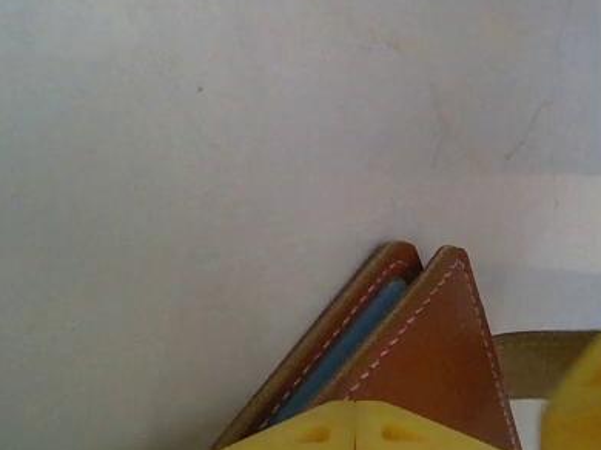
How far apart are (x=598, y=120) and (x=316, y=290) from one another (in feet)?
0.579

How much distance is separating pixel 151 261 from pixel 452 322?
0.221 feet

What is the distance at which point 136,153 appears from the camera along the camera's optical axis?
0.080 meters

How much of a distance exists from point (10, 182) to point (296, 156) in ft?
0.153

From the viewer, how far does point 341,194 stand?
112 mm

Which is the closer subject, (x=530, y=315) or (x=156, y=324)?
(x=156, y=324)

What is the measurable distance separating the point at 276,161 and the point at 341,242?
23 millimetres

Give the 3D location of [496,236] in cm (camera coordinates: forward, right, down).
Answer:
(16.3, 5.4, 0.3)

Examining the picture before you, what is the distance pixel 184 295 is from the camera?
8.6 cm

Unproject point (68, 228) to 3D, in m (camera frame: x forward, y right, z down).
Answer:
(0.074, -0.027, 0.000)

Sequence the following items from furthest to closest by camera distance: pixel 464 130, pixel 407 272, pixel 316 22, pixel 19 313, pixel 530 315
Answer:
1. pixel 530 315
2. pixel 464 130
3. pixel 407 272
4. pixel 316 22
5. pixel 19 313

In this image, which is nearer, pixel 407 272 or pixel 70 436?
pixel 70 436

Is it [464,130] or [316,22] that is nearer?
[316,22]

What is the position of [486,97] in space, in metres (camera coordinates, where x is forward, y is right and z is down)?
(0.154, 0.049, -0.033)

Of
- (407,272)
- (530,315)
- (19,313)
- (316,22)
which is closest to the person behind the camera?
(19,313)

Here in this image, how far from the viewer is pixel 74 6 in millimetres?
72

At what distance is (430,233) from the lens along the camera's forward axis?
0.137m

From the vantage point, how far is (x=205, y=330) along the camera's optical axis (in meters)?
0.090

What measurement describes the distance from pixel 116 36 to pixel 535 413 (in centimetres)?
16.7

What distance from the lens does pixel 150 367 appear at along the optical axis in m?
0.083

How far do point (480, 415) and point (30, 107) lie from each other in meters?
0.110

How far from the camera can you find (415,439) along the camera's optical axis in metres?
0.077

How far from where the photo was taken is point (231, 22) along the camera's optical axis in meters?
0.090
